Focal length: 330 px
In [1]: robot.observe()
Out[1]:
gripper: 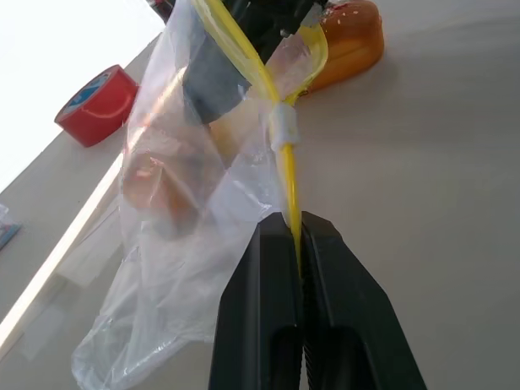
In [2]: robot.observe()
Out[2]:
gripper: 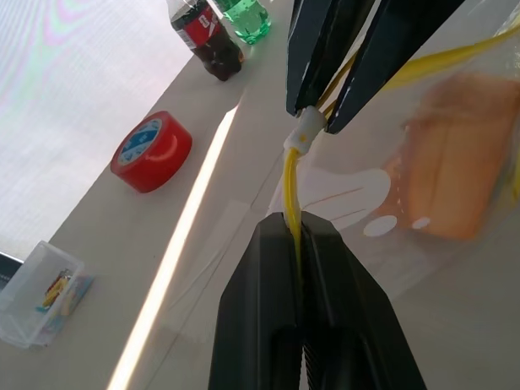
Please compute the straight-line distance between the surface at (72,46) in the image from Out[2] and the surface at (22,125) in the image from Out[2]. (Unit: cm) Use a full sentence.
The distance separating the surface at (72,46) in the image from Out[2] and the surface at (22,125) in the image from Out[2] is roughly 19.6 centimetres.

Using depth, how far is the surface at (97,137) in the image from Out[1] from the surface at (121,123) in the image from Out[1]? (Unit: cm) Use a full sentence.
The surface at (97,137) in the image from Out[1] and the surface at (121,123) in the image from Out[1] are 3.6 centimetres apart.

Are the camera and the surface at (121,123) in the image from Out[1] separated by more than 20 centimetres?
Yep.

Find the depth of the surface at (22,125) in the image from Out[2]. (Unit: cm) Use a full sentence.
From where the picture was taken, the surface at (22,125) in the image from Out[2] is about 66.6 centimetres away.

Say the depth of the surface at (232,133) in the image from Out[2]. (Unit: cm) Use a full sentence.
The distance from the camera to the surface at (232,133) in the image from Out[2] is 41.9 centimetres.

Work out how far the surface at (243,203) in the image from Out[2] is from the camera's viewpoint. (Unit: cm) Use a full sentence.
From the lens, the surface at (243,203) in the image from Out[2] is about 32.3 centimetres away.

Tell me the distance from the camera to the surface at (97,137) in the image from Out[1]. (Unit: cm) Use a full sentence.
The surface at (97,137) in the image from Out[1] lies at roughly 42.1 centimetres from the camera.

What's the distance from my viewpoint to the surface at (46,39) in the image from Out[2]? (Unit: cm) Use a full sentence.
The camera sees the surface at (46,39) in the image from Out[2] at a depth of 66.1 centimetres.

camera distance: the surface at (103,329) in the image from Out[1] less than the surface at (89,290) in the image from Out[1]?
Yep.

